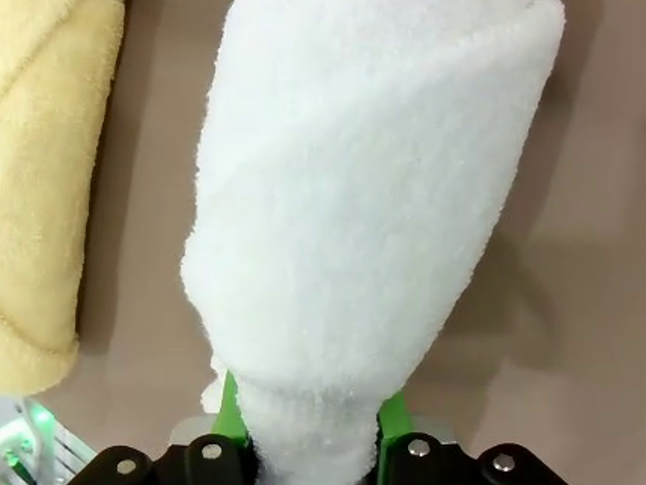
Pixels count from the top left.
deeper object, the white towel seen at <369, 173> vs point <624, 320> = point <624, 320>
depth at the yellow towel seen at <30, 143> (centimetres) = 19.8
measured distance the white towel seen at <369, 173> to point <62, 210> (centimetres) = 16.7
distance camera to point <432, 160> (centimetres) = 10.5
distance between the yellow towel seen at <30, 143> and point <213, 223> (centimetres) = 12.8
